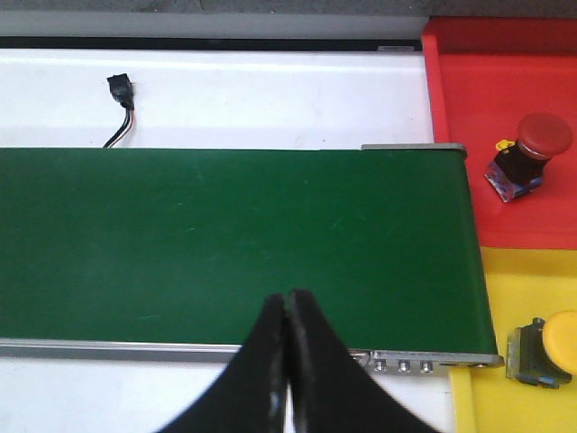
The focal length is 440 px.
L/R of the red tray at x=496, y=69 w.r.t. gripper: right
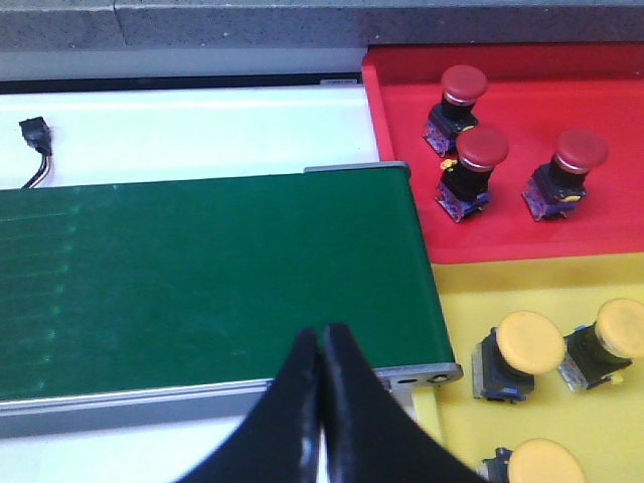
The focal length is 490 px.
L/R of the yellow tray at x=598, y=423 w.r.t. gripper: right
